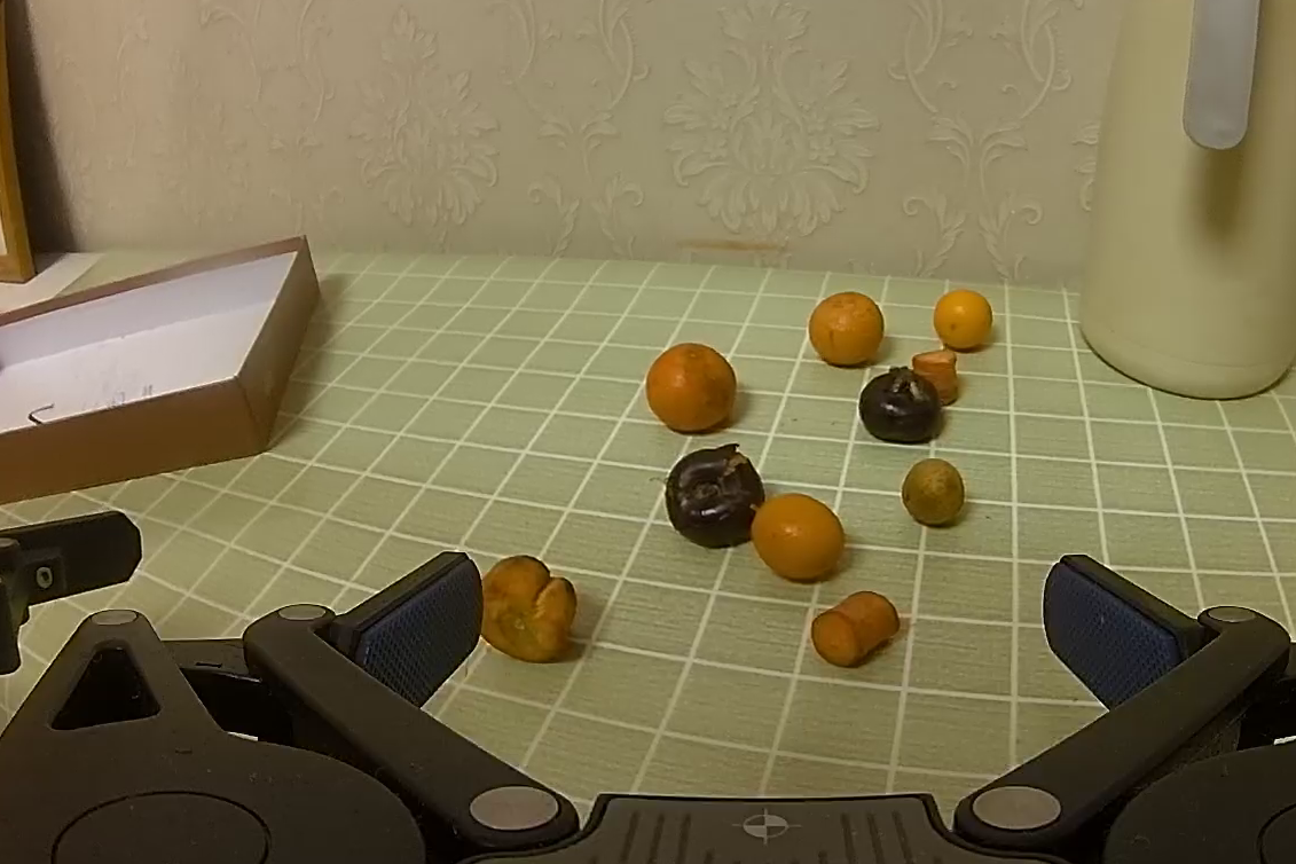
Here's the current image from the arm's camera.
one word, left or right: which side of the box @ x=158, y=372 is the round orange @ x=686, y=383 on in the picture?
Right.

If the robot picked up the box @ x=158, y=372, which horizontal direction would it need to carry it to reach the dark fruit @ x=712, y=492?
Right.

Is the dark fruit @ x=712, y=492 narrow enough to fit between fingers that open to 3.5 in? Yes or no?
Yes.

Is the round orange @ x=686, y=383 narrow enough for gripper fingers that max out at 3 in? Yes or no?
Yes.

